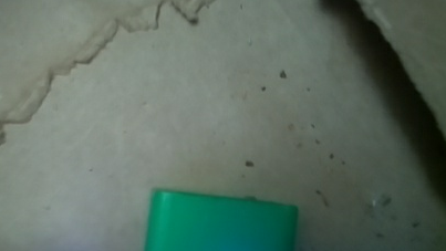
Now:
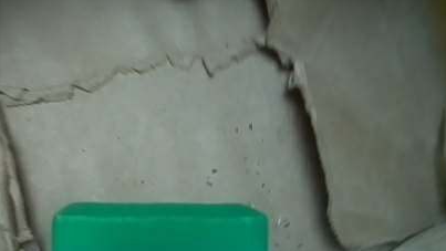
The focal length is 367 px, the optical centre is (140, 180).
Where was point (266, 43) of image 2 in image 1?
out of view
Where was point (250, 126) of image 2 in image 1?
[282, 74]
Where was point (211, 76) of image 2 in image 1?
[196, 22]
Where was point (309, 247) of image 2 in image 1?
[431, 222]
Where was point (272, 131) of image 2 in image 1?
[320, 67]
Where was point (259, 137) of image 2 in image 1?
[303, 86]
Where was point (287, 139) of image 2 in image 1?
[348, 72]
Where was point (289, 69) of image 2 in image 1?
out of view
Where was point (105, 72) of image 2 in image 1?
[37, 83]
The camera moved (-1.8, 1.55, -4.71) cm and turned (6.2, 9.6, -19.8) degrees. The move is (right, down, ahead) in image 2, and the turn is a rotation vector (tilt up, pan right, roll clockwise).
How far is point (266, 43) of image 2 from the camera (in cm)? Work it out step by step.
Same point in image 1: out of view, so can't triangulate
Depth by eye ≈ 13.9 cm
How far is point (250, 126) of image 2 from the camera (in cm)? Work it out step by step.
Same point in image 1: (282, 74)
Lens distortion: small
Corrected for the turn = (282, 74) rotated by (-6.2, -9.6, 19.8) degrees = (233, 160)
Disparity in y = 160 - 126 = 34 px
Pixels from centre = 160 - 180 = -20 px
Depth = (focal length · move down - pixels from centre · move ahead) / disparity = (367 · 1.55 - (-20) · (-4.71)) / 34 = (568.85 - 94.2) / 34 = 474.65 / 34 = 14.0 cm
